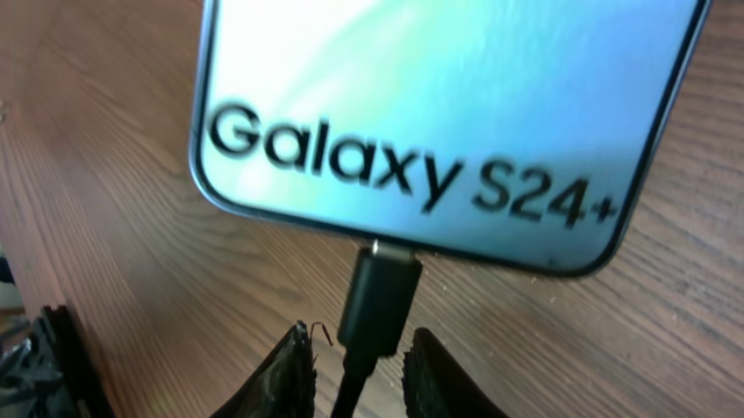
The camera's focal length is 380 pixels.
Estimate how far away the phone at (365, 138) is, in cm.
5.9
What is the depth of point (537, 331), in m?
0.191
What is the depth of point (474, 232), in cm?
6.0
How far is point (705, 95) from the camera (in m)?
0.179
